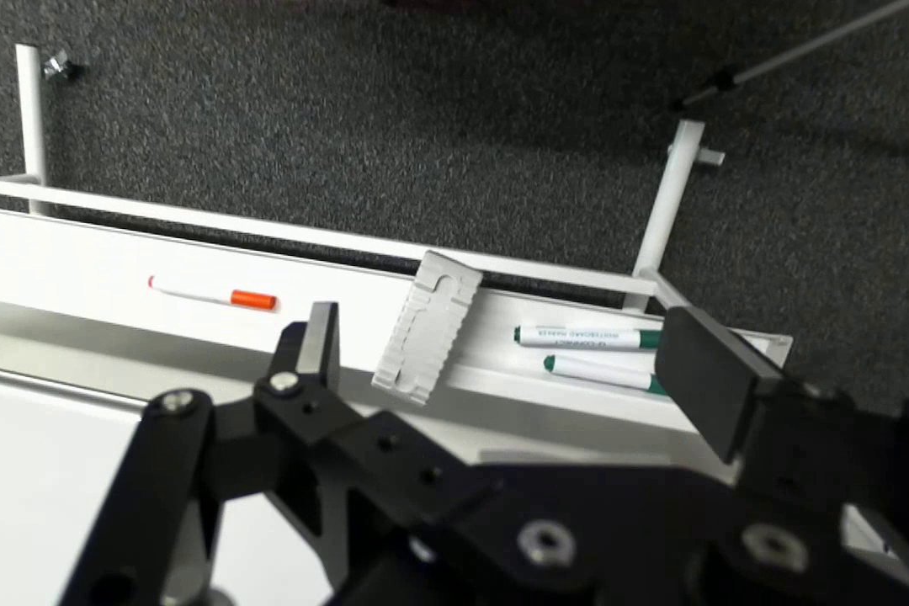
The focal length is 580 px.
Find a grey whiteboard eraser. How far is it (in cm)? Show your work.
Pixel: (447, 280)
Edges: (398, 396), (455, 261)
Size in the image = √((455 - 398)² + (396 - 261)²) = 147 px
Actual size ≈ 13.0 cm
Depth = focal length · actual size / size in the image = 580 · 13.0 / 147 = 51.3 cm
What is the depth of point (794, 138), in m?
1.039
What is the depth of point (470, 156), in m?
1.153
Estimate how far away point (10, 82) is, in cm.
129.8
